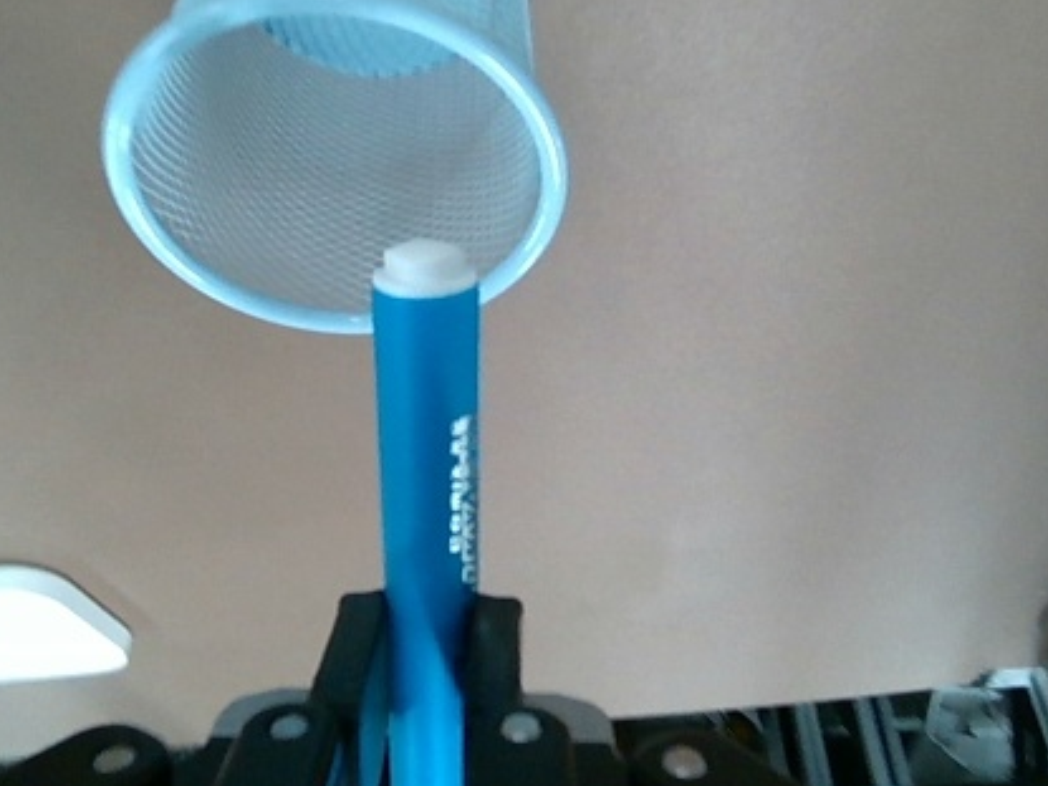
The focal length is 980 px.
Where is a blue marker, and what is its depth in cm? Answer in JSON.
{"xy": [425, 286], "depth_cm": 12.4}
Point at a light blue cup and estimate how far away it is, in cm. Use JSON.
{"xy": [329, 107], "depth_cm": 26.9}
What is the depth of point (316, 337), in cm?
37.7
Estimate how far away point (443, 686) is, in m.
0.149
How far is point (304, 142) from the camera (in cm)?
25.6
